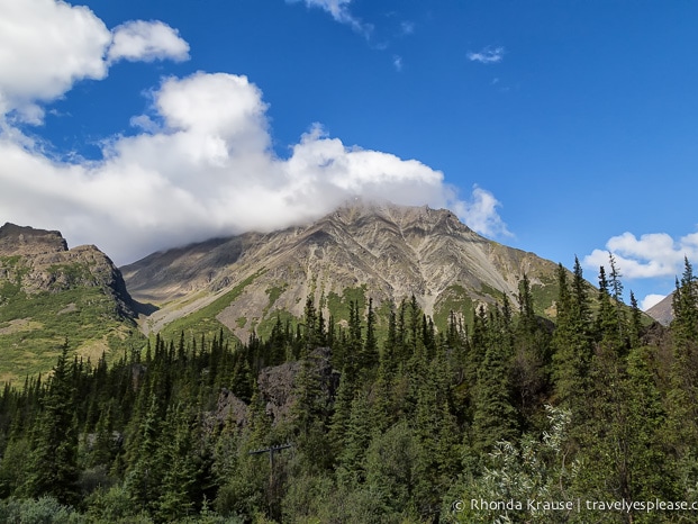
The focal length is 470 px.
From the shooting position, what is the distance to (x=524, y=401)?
7909 cm

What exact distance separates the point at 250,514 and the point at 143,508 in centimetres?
990

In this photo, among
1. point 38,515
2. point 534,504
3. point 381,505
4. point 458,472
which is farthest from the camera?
point 458,472

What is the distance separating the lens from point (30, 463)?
5040 cm

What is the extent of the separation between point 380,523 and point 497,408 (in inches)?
1058

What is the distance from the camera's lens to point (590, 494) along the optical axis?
18.7 m

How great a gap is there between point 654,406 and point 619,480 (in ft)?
124

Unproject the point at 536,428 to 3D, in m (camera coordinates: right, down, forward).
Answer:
(25.95, 23.12, 65.77)

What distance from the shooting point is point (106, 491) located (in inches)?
2100

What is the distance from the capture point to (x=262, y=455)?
53.9 metres

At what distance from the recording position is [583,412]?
46.3 meters

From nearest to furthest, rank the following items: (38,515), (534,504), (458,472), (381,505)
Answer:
1. (534,504)
2. (38,515)
3. (381,505)
4. (458,472)

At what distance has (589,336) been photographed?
7700 centimetres

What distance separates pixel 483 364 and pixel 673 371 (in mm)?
23075

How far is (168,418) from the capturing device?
58820 millimetres

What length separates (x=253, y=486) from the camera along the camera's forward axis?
4680 centimetres

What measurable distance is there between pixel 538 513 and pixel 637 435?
9745mm

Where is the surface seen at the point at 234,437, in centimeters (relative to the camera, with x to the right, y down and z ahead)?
(-1910, 2927, 7790)

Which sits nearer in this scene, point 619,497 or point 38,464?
point 619,497

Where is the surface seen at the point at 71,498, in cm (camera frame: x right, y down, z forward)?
(-2992, 2550, 5007)

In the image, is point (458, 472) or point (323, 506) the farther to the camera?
point (458, 472)

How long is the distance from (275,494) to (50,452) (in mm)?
25530
